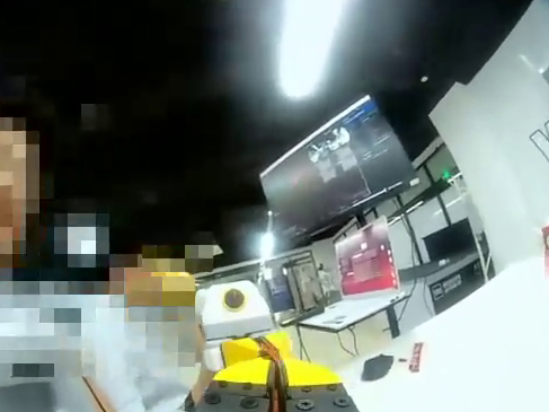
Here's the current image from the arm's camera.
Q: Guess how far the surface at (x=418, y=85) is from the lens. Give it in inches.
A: 82.6 inches.
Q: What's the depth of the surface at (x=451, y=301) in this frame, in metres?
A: 1.752 metres.
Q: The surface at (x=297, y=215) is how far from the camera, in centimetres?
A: 93.7 centimetres.
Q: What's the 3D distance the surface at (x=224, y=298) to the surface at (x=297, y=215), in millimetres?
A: 708 millimetres.
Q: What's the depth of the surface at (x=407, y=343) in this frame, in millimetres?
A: 490 millimetres.
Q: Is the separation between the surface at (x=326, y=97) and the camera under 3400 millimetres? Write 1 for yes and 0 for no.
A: 1
